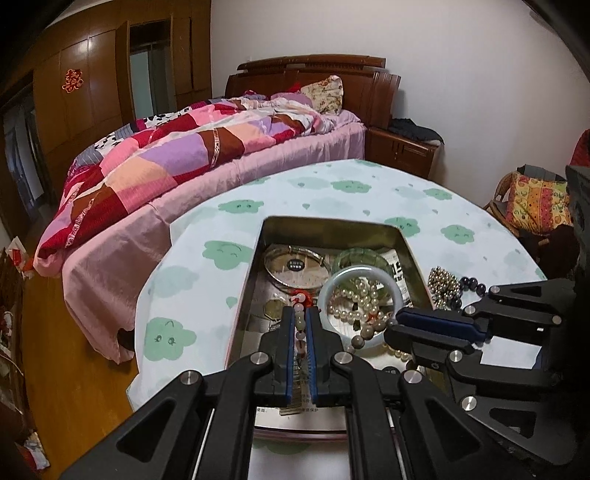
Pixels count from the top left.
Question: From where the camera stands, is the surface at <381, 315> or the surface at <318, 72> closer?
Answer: surface at <381, 315>

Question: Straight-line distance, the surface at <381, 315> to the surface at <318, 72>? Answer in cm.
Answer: 210.6

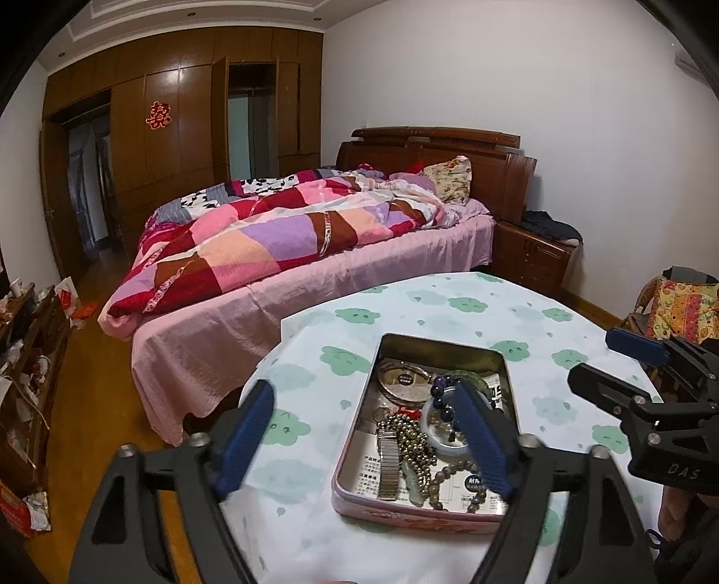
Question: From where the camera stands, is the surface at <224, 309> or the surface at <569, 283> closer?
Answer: surface at <224, 309>

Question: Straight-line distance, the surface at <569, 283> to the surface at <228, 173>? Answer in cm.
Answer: 327.1

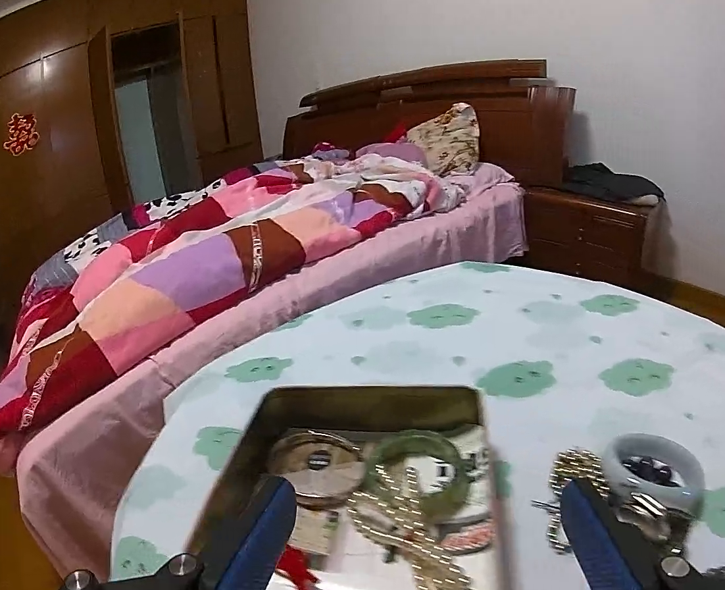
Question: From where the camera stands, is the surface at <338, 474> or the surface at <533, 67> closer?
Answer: surface at <338, 474>

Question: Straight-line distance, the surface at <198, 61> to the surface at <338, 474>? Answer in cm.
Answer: 357.6

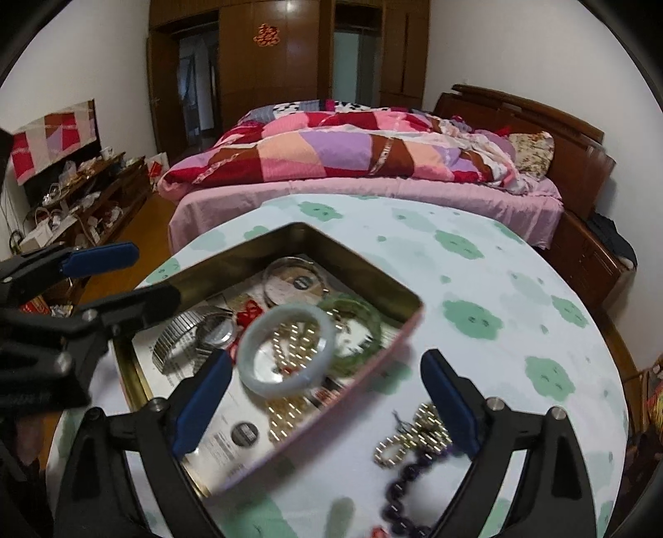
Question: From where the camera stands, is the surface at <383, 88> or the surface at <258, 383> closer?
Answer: surface at <258, 383>

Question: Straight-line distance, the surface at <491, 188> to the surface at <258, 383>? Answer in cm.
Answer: 122.3

